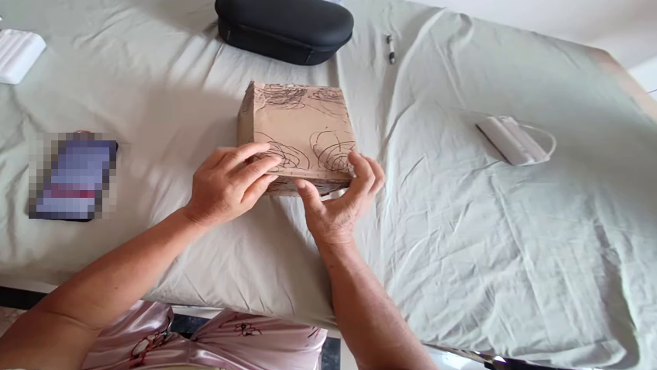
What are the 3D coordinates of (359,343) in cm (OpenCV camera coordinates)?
(3.0, 24.4, 32.8)

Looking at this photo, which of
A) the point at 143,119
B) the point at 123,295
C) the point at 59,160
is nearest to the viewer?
the point at 123,295

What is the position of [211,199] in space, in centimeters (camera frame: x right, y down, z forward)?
(-12.1, 2.2, 24.3)

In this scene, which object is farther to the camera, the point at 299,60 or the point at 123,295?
the point at 299,60

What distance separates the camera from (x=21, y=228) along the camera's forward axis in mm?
188

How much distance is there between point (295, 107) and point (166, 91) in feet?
0.835

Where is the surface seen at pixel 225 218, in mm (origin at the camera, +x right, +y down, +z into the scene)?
(-112, 51, 262)

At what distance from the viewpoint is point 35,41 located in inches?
10.11

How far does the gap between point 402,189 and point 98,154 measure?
20.30 inches

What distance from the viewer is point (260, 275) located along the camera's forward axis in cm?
33.1

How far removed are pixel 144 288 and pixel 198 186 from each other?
0.168m

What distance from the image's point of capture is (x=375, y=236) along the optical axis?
450mm

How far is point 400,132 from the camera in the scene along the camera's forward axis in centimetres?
59.5

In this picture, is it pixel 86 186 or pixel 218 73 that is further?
pixel 218 73

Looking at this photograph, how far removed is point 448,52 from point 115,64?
34.02 inches

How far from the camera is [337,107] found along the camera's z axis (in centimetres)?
38.3

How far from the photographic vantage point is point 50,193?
217 millimetres

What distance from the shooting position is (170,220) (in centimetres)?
25.0

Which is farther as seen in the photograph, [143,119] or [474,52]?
[474,52]

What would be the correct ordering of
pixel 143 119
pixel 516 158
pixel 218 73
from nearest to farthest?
pixel 143 119 < pixel 218 73 < pixel 516 158

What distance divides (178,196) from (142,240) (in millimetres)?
105

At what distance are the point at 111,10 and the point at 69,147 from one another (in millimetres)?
484

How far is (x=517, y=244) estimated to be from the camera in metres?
0.598
